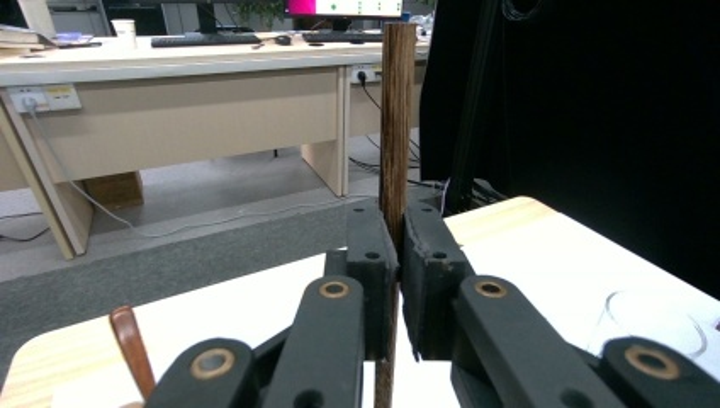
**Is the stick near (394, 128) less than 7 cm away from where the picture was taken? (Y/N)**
N

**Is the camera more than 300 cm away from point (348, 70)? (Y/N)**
N

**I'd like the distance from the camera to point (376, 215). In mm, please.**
104 mm from the camera.

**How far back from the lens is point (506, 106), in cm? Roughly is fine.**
Depth: 151 cm.

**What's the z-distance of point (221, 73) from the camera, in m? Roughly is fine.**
I'd say 1.40 m.

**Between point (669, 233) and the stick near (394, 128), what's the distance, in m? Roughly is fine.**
Looks like 1.37 m.

